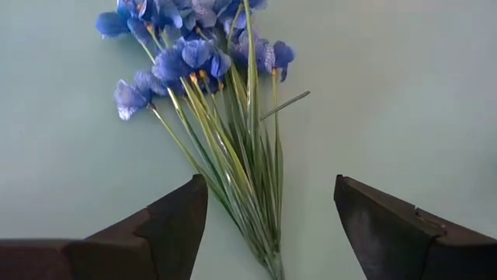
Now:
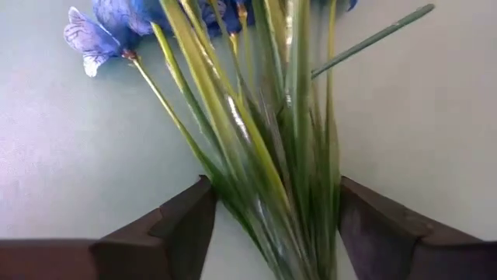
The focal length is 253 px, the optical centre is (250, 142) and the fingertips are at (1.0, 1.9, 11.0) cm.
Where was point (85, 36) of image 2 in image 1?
[124, 96]
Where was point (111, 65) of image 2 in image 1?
[139, 113]
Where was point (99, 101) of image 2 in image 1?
[127, 135]
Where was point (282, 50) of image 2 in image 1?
[244, 106]
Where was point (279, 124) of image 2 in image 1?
[244, 143]
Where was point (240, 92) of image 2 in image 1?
[221, 127]
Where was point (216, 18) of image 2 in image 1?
[205, 86]
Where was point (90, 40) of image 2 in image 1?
[127, 98]
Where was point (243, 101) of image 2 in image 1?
[223, 132]
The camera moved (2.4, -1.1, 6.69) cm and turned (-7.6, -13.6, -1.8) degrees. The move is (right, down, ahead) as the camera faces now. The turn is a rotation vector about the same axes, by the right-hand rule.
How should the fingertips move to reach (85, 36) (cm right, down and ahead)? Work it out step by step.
Same point in image 1: (124, 96)
Lens distortion: small
Without the rotation = (124, 96) rotated by (7.6, 13.6, 1.8) degrees = (191, 63)
Disparity in x = 191 − 85 = 106 px
Pixels from centre = 191 − 250 = -59 px
Depth = (focal length × move right − pixels from centre × move ahead) / disparity = (253 × 2.4 − (-59) × 6.69) / 106 = (607.2 − (-394.71)) / 106 = 1001.91 / 106 = 9.5 cm
Right of the camera ≈ -6.3 cm
Down from the camera ≈ -4.0 cm
From the fingertips = (right, down, depth) − fingertips = (-6.3, -4.0, 9.5) − (1.0, 1.9, 11.0) = (-7.3, -5.9, -1.5) cm
Between the fingers? no
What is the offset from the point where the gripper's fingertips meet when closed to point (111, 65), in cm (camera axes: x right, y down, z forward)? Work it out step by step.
Same point in image 1: (139, 113)
Lens distortion: small
Without the rotation = (139, 113) rotated by (7.6, 13.6, 1.8) degrees = (205, 79)
Disparity in x = 205 − 111 = 94 px
Pixels from centre = 205 − 250 = -45 px
Depth = (focal length × move right − pixels from centre × move ahead) / disparity = (253 × 2.4 − (-45) × 6.69) / 94 = (607.2 − (-301.05)) / 94 = 908.25 / 94 = 9.7 cm
Right of the camera = (x − centre x) × depth / focal length = (111 − 250) × 9.7 / 253 = -5.3 cm
Down from the camera = (y − centre y) × depth / focal length = (65 − 142) × 9.7 / 253 = -3.0 cm
From the fingertips = (right, down, depth) − fingertips = (-5.3, -3.0, 9.7) − (1.0, 1.9, 11.0) = (-6.3, -4.9, -1.3) cm
Between the fingers? no
